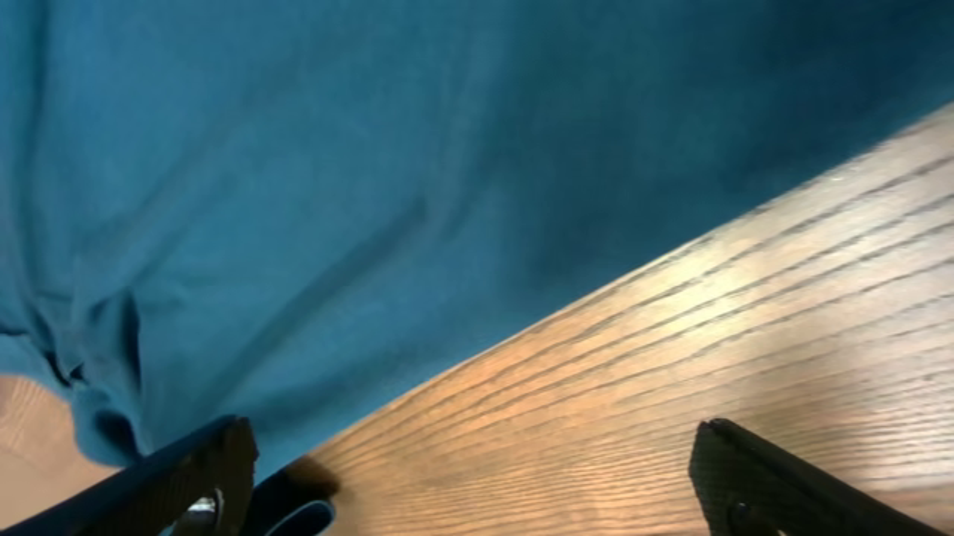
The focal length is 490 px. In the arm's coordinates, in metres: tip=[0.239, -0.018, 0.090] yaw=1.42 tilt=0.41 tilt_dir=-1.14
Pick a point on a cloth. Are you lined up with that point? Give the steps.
Cloth: pixel (325, 183)
Going straight down, the gripper lands at: (571, 204)
Gap right in the picture ≈ -0.105 m
Gap up in the picture ≈ -0.011 m (measured in the arm's xy plane; from this camera angle, the point appears above the landing spot)
Picture right, in the arm's axes = (cos(yaw), sin(yaw)) = (cos(1.42), sin(1.42)) = (0.150, 0.989)
Picture up, in the arm's axes = (-sin(yaw), cos(yaw)) = (-0.989, 0.150)
Move = gap right × picture right + gap up × picture up = -0.105 × (0.150, 0.989) + (-0.011) × (-0.989, 0.150) = (-0.005, -0.105) m
Target = tip + move = (0.239, -0.018) + (-0.005, -0.105) = (0.234, -0.123) m
Length of the move = √((-0.005)² + (-0.105)²) = 0.105 m
Lined up (within 0.02 m)? 0.105 ≥ 0.02, so no
